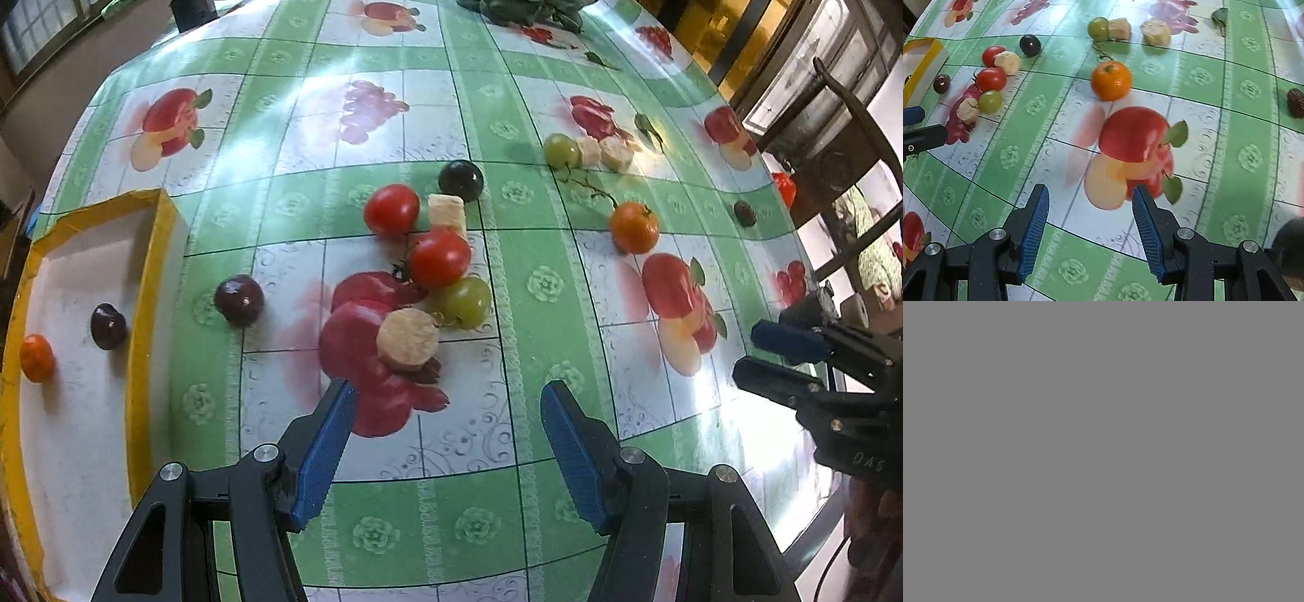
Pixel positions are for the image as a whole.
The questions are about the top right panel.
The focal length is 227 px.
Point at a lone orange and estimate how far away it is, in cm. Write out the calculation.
Position in the image: (1111, 81)
Edge pixels: (1090, 81), (1132, 81)
Apparent size = 1132 - 1090 = 42 px
Physical size ≈ 3.6 cm
Distance from the camera = focal length · physical size / apparent size = 227 · 3.6 / 42 = 19.5 cm
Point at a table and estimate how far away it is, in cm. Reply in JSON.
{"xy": [1250, 93], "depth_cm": 17.0}
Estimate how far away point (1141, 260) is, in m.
0.142
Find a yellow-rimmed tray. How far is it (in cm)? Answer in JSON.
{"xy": [929, 53], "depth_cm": 28.5}
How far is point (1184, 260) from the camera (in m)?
0.064
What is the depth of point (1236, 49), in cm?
19.3
